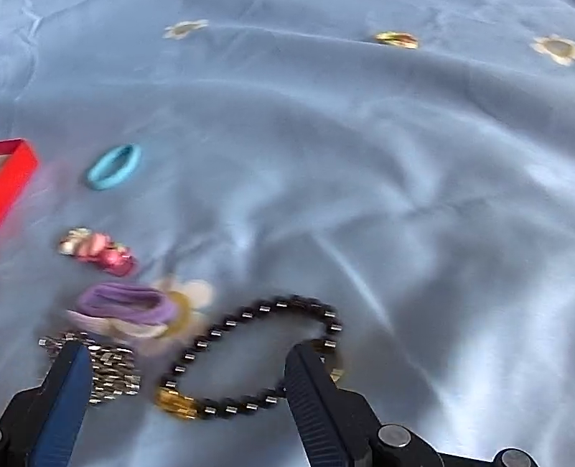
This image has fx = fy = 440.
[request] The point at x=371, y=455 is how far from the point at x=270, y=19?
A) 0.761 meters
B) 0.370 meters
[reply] B)
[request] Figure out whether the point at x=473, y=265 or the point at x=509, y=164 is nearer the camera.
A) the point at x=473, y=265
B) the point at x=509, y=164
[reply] A)
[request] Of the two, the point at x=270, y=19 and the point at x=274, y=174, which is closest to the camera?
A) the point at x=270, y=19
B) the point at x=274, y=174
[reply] B)
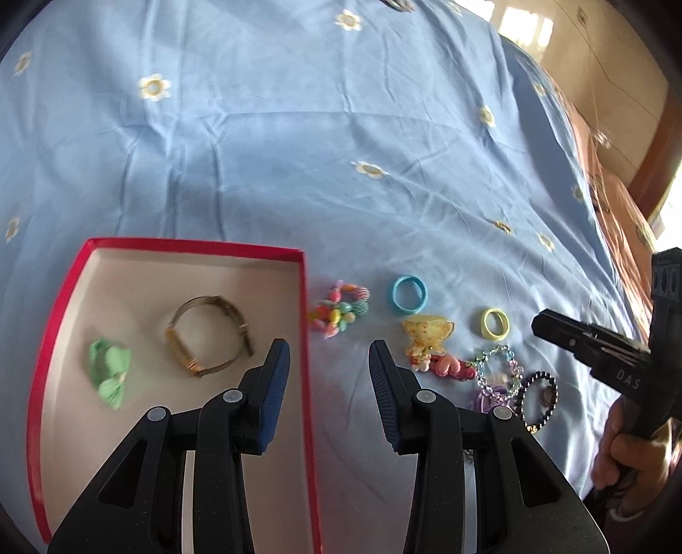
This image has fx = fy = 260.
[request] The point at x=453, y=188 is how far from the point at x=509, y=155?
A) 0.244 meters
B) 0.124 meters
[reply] A)
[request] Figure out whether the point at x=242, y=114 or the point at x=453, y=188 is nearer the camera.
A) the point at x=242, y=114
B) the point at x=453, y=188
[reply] A)
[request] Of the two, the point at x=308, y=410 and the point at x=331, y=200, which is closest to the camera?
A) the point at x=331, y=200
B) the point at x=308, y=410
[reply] B)
